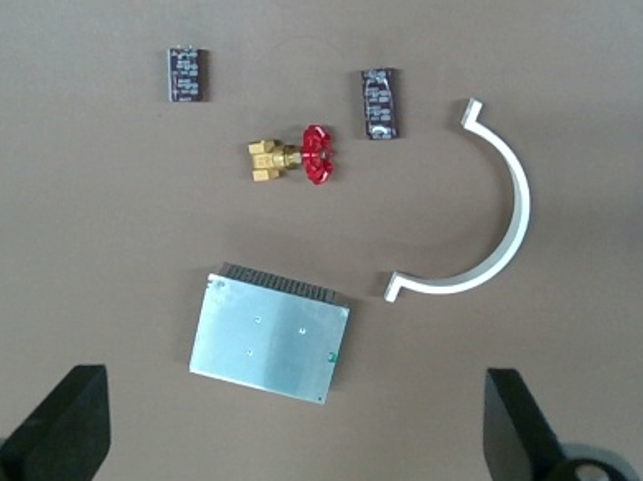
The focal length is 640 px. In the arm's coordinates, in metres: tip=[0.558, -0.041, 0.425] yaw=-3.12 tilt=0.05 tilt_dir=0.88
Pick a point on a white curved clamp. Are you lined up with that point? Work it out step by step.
White curved clamp: pixel (493, 262)
Where the gripper would land: (340, 172)
Error right in the picture ≈ 0.136 m
Error up in the picture ≈ -0.082 m
Picture right, in the arm's axes = (cos(yaw), sin(yaw)) = (cos(-3.12), sin(-3.12)) = (-1.000, -0.022)
Picture up, in the arm's axes = (-sin(yaw), cos(yaw)) = (0.022, -1.000)
Move = error right * picture right + error up * picture up = 0.136 * (-1.000, -0.022) + (-0.082) * (0.022, -1.000) = (-0.138, 0.079) m
Target = tip + move = (0.558, -0.041) + (-0.138, 0.079) = (0.420, 0.038) m
Length of the move = sqrt((-0.138)^2 + 0.079^2) = 0.159 m
Lined up (within 0.02 m)? 0.159 >= 0.02, so no
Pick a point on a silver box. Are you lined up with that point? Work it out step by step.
Silver box: pixel (271, 328)
Where the gripper would land: (340, 172)
Error right in the picture ≈ -0.064 m
Error up in the picture ≈ -0.137 m
Picture right, in the arm's axes = (cos(yaw), sin(yaw)) = (cos(-3.12), sin(-3.12)) = (-1.000, -0.022)
Picture up, in the arm's axes = (-sin(yaw), cos(yaw)) = (0.022, -1.000)
Move = error right * picture right + error up * picture up = -0.064 * (-1.000, -0.022) + (-0.137) * (0.022, -1.000) = (0.061, 0.138) m
Target = tip + move = (0.558, -0.041) + (0.061, 0.138) = (0.619, 0.097) m
Length of the move = sqrt(0.061^2 + 0.138^2) = 0.151 m
Lined up (within 0.02 m)? 0.151 >= 0.02, so no
